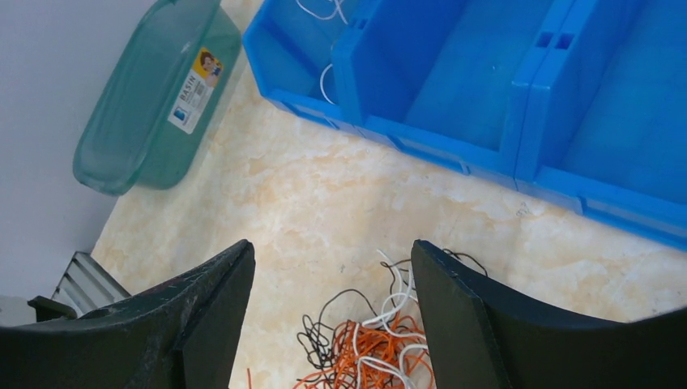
Suppose you drive the end effector forward by 130 millimetres. Would you still come up short of the blue bin near x=437, y=60?
Yes

How much do the fingers need to go left or right to get in line with the blue bin near x=437, y=60? Roughly is fine.
104 millimetres to the right

